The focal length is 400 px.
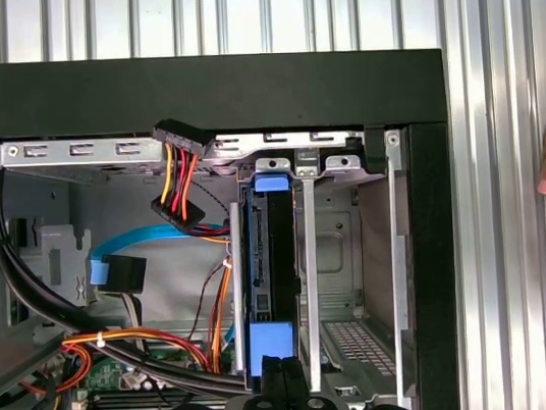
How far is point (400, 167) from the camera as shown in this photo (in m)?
0.195

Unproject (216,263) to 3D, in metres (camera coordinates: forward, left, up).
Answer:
(0.359, 0.051, -0.052)

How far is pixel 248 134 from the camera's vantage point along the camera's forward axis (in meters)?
0.193

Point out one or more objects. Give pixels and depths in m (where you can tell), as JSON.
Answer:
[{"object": "case", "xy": [187, 89], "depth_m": 0.186}, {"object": "disk", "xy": [273, 261], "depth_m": 0.206}, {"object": "blue cable", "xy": [129, 237]}, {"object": "bench", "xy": [504, 158], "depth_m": 0.373}, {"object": "power plug", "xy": [180, 143], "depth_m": 0.171}, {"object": "blue bracket", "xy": [270, 346], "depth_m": 0.201}]

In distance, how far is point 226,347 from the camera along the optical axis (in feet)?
1.020

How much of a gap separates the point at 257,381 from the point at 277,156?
0.374 feet

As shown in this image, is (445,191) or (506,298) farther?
(506,298)

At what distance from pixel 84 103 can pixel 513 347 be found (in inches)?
15.76

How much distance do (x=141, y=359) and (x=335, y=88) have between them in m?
0.219

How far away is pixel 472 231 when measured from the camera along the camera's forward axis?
1.214 ft

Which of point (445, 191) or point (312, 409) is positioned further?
point (445, 191)

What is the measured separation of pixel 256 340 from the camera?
0.660 feet

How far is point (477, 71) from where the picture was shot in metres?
0.374

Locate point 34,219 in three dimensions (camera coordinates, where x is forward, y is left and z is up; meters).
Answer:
(0.299, 0.182, -0.011)

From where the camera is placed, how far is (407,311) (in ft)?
0.633

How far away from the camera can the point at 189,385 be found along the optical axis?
0.899 feet

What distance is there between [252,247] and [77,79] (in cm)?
11.6

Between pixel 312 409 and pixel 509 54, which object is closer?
pixel 312 409
